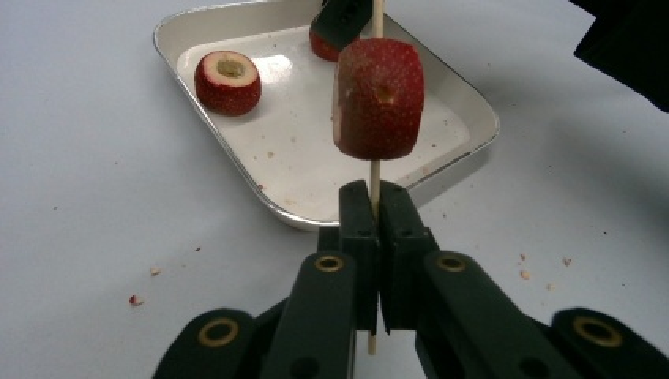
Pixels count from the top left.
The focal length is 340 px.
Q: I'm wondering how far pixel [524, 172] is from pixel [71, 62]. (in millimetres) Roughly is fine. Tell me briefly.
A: Going straight from pixel [71, 62] to pixel [524, 172] covers 250 mm.
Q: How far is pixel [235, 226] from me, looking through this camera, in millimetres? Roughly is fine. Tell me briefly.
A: From the lens, pixel [235, 226] is about 138 mm away.
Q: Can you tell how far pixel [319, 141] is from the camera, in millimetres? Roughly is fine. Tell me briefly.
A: The camera is separated from pixel [319, 141] by 172 mm.
